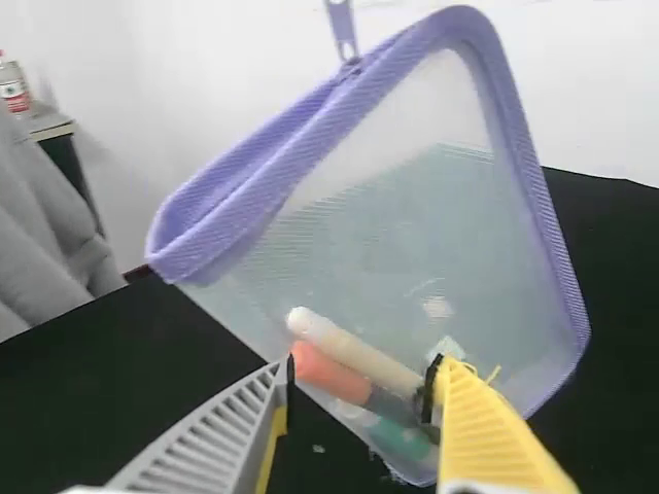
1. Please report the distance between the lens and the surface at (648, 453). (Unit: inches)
11.0 inches.
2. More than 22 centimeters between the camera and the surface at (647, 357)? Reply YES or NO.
YES.
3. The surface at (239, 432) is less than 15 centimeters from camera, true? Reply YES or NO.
YES.
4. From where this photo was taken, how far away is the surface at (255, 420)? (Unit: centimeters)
10.4 centimeters.
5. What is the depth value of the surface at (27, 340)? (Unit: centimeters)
43.0 centimeters.
